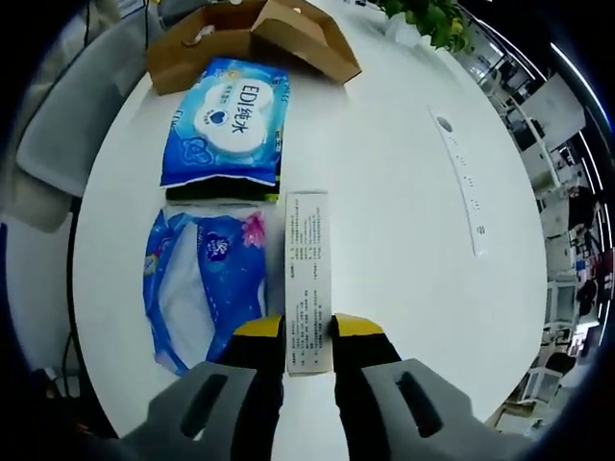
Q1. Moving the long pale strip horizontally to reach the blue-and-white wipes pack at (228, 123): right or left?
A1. Left.

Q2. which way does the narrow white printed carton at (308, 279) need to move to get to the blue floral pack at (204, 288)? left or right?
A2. Left.

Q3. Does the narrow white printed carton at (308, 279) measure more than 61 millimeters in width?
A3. No.

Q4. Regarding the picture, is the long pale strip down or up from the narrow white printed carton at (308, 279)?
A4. Up.

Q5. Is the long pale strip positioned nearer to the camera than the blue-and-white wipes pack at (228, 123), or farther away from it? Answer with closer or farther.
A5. Farther.

